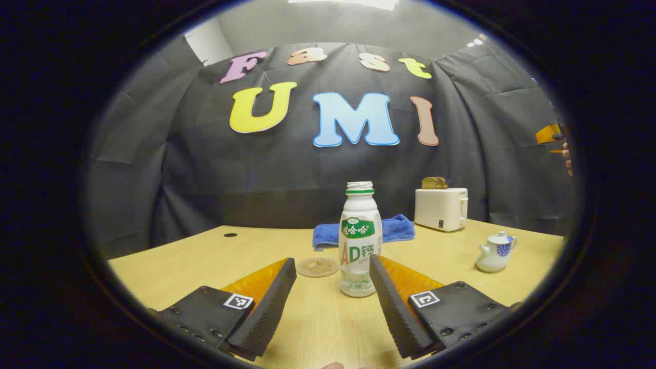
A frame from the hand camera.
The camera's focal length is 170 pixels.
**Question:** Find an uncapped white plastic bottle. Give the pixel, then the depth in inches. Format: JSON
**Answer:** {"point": [360, 239], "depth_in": 8.1}

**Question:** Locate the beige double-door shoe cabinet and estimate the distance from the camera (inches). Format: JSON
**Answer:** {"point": null, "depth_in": null}

